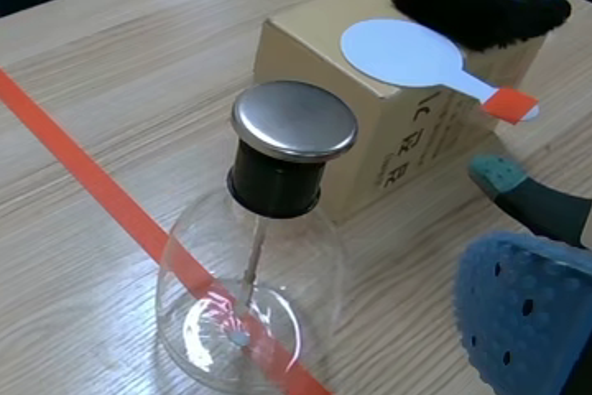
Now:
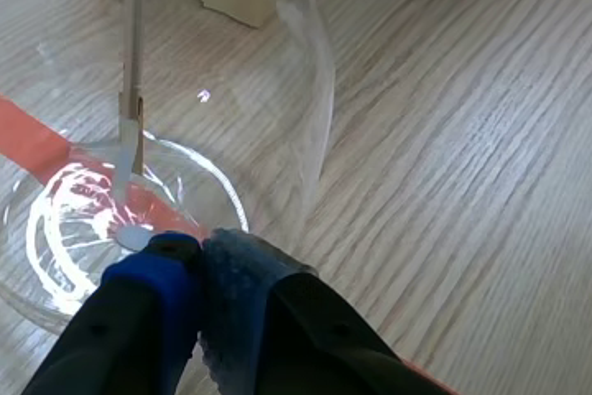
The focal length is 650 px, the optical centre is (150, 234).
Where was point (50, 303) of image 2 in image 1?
[190, 361]
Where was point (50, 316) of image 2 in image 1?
[189, 367]
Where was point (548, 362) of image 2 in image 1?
out of view
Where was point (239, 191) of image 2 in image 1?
[300, 324]
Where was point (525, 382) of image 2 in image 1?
out of view
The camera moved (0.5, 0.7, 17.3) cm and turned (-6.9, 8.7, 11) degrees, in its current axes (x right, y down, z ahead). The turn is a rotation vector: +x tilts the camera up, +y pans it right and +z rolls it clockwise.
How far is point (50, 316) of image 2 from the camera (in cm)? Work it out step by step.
Same point in image 1: (189, 367)
Lens distortion: small
With the camera's turn undone = (189, 367) rotated by (6.9, -8.7, -11) degrees = (108, 287)
Disparity in x = 108 − 50 = 58 px
Pixels from centre = 108 − 150 = -42 px
Depth = (focal length × move right − pixels from centre × move ahead) / disparity = (650 × 0.5 − (-42) × 17.3) / 58 = (325 − (-726.6)) / 58 = 1051.6 / 58 = 18.1 cm
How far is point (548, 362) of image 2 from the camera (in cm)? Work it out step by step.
Same point in image 1: out of view, so can't triangulate
Depth by eye ≈ 17.6 cm
